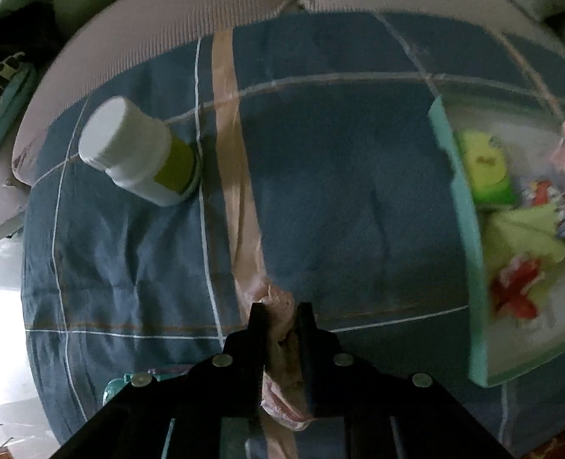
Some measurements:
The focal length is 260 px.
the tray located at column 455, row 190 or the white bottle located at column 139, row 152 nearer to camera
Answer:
the white bottle
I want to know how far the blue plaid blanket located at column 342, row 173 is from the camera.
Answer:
19.5 centimetres
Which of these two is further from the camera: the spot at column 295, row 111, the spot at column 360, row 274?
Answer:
the spot at column 295, row 111
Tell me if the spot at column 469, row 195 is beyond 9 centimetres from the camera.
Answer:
yes
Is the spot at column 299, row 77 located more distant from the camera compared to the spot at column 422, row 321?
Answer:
yes
